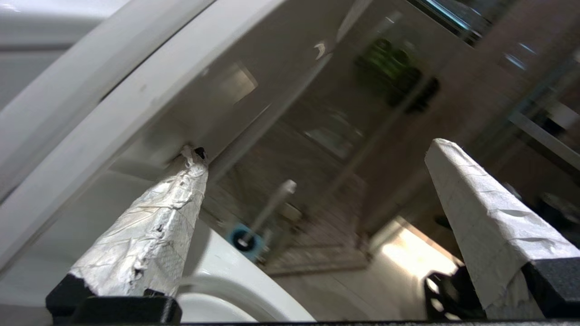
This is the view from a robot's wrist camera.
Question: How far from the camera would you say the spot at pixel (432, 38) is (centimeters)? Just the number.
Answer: 141.1

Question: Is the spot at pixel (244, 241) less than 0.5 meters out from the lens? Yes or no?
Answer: no

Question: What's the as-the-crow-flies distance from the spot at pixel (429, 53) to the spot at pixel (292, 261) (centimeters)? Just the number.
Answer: 119.3

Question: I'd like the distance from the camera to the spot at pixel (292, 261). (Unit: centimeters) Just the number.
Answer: 112.0

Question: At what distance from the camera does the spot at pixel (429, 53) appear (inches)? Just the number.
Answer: 56.7

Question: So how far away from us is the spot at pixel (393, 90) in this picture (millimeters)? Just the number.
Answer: 1549

